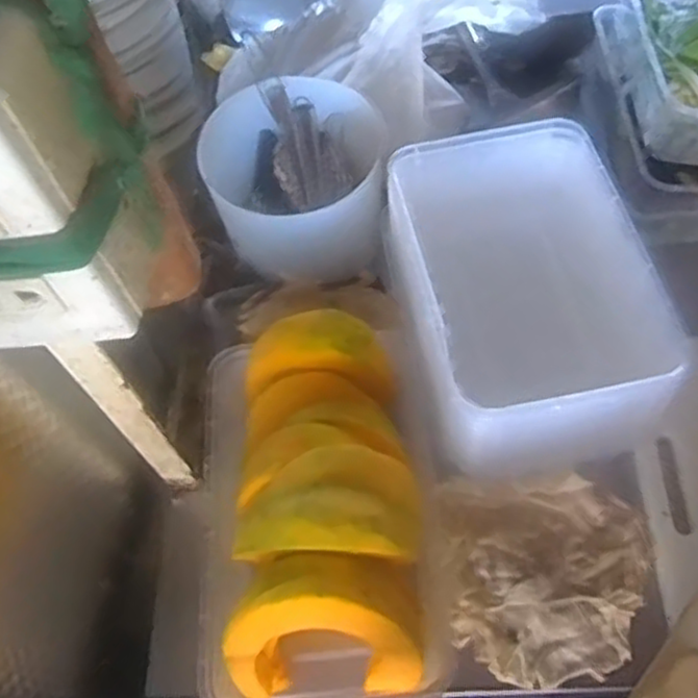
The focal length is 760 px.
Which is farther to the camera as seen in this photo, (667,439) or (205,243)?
(205,243)

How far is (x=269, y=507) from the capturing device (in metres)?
0.47

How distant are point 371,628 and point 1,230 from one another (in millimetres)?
333

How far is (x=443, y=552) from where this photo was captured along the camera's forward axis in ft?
1.81

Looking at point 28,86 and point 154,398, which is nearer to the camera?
point 28,86

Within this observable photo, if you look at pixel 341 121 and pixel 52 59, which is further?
pixel 341 121

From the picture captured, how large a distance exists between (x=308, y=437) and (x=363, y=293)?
7.67 inches

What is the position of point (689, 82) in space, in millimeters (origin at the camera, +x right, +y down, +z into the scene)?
(268, -210, 586)

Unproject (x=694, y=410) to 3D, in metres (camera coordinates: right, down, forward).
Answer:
(0.268, 0.048, 0.586)

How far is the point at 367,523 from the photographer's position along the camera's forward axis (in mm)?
457

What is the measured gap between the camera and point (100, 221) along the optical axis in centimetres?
24.6

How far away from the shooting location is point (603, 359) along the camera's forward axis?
557 millimetres

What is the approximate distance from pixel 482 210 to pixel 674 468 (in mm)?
245

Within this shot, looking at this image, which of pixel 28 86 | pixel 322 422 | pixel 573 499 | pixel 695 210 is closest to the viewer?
pixel 28 86

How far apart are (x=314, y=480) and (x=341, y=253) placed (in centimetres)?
22.8

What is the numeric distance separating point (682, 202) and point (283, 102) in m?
0.35

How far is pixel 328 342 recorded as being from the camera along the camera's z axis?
535 mm

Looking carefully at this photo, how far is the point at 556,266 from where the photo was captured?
1.922 ft

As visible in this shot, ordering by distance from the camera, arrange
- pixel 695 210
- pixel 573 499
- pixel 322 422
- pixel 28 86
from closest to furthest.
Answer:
pixel 28 86 < pixel 322 422 < pixel 573 499 < pixel 695 210

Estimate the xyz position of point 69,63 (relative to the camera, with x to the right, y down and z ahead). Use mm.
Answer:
(-79, -81, 215)

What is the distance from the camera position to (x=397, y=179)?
0.55 metres

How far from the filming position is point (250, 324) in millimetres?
646
